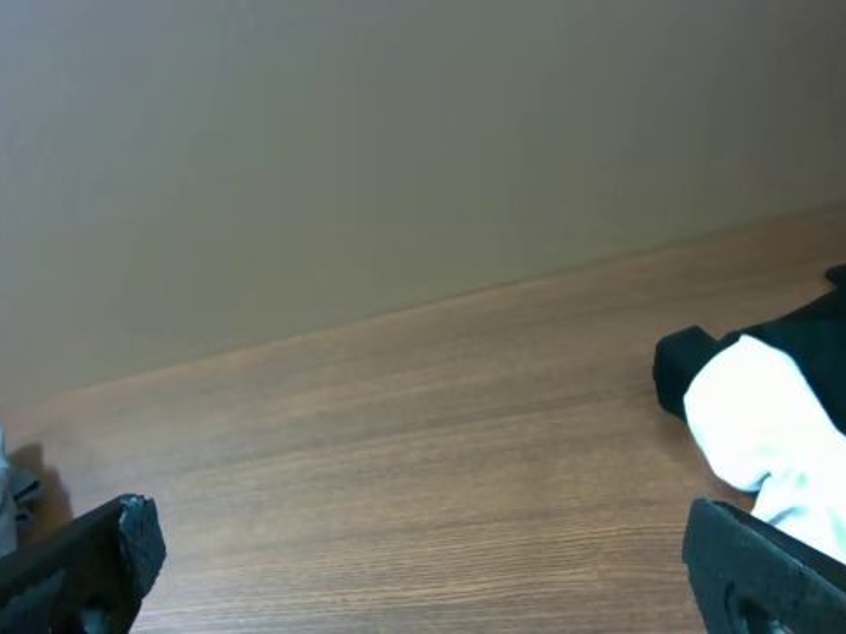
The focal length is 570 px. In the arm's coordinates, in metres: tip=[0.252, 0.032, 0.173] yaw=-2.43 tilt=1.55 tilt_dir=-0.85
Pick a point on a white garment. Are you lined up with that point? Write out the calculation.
White garment: pixel (778, 451)
Where the gripper would land if it went straight down: below the picture
Error right in the picture ≈ 0.133 m
Error up in the picture ≈ 0.157 m
Picture right, in the arm's axes = (cos(yaw), sin(yaw)) = (cos(-2.43), sin(-2.43)) = (-0.757, -0.653)
Picture up, in the arm's axes = (-sin(yaw), cos(yaw)) = (0.653, -0.757)
Move = error right · picture right + error up · picture up = 0.133 · (-0.757, -0.653) + 0.157 · (0.653, -0.757) = (0.002, -0.206) m
Target = tip + move = (0.252, 0.032) + (0.002, -0.206) = (0.254, -0.174) m
Length of the move = √(0.002² + (-0.206)²) = 0.206 m
Lined up (within 0.02 m)? 0.206 ≥ 0.02, so no
